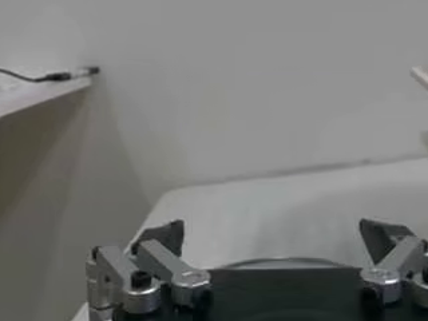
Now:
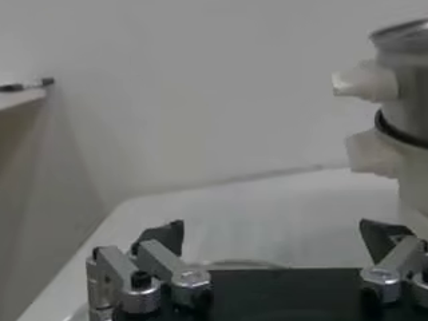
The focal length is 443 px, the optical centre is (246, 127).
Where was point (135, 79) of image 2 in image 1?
[181, 69]
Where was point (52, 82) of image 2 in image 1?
[97, 71]
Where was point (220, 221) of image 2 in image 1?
[270, 215]
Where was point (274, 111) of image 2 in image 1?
[323, 104]
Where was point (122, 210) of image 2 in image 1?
[166, 201]
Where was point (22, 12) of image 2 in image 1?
[68, 0]
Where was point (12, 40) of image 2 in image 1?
[58, 28]
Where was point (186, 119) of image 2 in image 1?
[232, 110]
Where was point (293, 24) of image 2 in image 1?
[345, 14]
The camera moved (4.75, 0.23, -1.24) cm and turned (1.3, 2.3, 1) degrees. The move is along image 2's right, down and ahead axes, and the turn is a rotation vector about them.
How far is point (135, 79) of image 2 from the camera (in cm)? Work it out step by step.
Match in image 1: (181, 69)
Lens distortion: small
With the camera's turn undone = (181, 69) rotated by (-1.3, -2.3, -1) degrees = (162, 80)
Shift in x = 162 − 135 = 27 px
Pixels from centre = 162 − 246 = -84 px
Depth = (focal length × move right − pixels from centre × move ahead) ÷ shift = (443 × 4.75 − (-84) × (-1.24)) ÷ 27 = (2104.25 − 104.16) ÷ 27 = 2000.09 ÷ 27 = 74.1 cm
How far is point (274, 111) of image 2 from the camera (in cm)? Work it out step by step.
Match in image 1: (323, 104)
Lens distortion: small
With the camera's turn undone = (323, 104) rotated by (-1.3, -2.3, -1) degrees = (304, 113)
Shift in x = 304 − 274 = 30 px
Pixels from centre = 304 − 246 = 58 px
Depth = (focal length × move right − pixels from centre × move ahead) ÷ shift = (443 × 4.75 − 58 × (-1.24)) ÷ 30 = (2104.25 − (-71.92)) ÷ 30 = 2176.17 ÷ 30 = 72.5 cm
